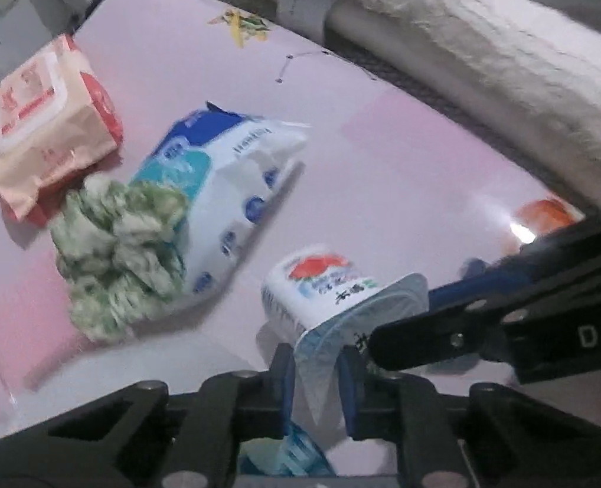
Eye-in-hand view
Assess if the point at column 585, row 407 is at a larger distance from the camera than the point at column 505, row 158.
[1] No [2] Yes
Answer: 1
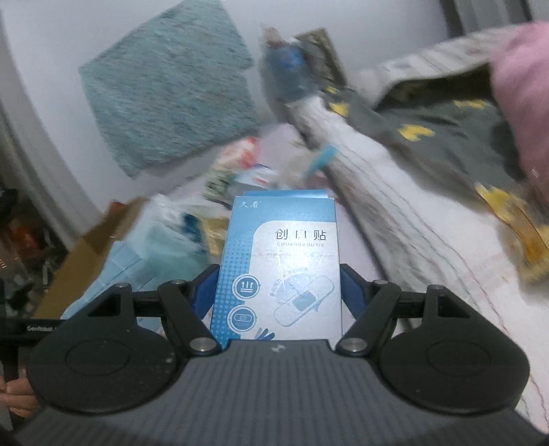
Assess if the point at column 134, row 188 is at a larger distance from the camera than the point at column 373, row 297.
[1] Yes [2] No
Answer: 1
